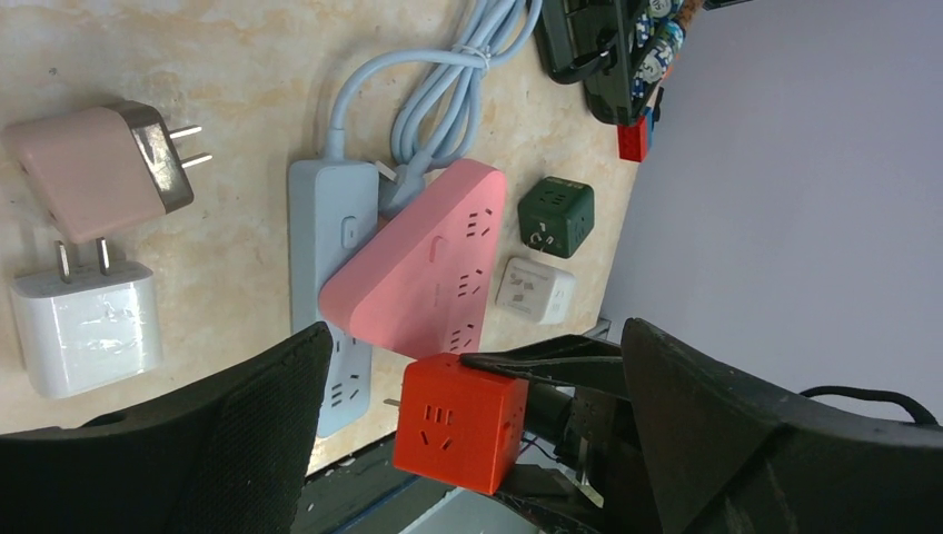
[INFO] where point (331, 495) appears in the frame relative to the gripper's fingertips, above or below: below
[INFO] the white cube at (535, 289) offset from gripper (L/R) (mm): right: 54
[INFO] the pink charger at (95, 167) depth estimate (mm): 168
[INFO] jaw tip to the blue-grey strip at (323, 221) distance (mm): 141
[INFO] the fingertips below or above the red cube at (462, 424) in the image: above
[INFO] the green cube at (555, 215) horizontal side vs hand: right
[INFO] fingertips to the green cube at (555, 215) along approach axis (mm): 249
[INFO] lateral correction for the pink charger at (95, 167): left
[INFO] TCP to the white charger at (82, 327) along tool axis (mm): 16
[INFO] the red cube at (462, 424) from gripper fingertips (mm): 123
